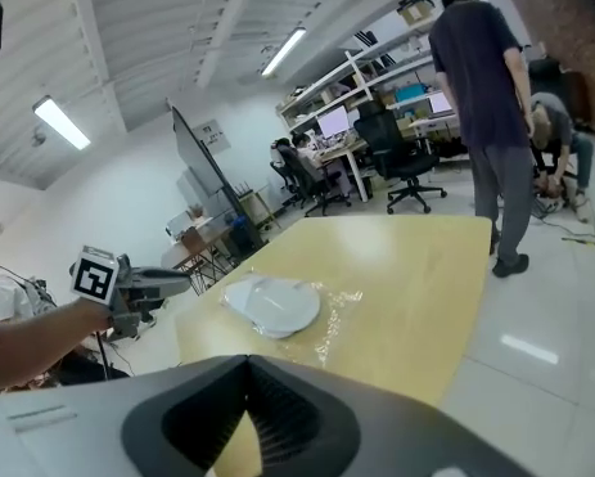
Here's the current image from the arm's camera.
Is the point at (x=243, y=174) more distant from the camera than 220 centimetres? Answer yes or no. Yes
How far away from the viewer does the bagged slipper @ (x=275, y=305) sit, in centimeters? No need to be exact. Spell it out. Thirty-five centimetres
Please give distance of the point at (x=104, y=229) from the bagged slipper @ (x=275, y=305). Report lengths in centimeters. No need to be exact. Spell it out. Three hundred forty-seven centimetres
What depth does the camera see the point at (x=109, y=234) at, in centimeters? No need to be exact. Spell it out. Two hundred eighteen centimetres
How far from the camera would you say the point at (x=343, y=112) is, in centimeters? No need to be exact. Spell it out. Two hundred seventy-three centimetres
